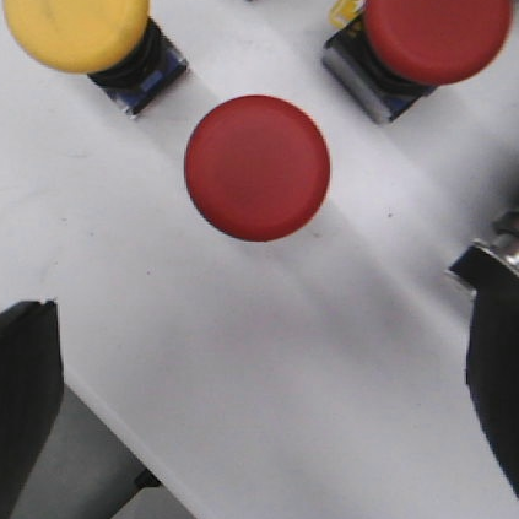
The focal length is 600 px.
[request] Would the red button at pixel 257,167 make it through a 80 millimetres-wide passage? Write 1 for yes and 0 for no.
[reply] 1
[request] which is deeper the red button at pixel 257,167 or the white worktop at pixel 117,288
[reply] The white worktop.
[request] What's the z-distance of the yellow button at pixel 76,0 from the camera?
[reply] 0.159 metres.
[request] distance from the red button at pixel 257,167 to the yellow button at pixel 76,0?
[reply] 0.064 metres.
